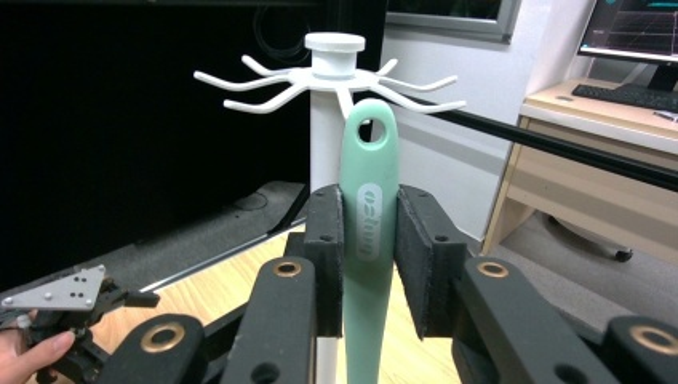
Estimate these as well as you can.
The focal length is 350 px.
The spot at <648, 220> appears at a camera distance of 1.188 m.
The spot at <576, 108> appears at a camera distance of 1.231 m.
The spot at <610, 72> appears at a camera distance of 1.727 m.
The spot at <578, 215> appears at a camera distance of 1.344 m.
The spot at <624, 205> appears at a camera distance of 1.224 m.
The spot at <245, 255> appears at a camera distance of 0.668 m.
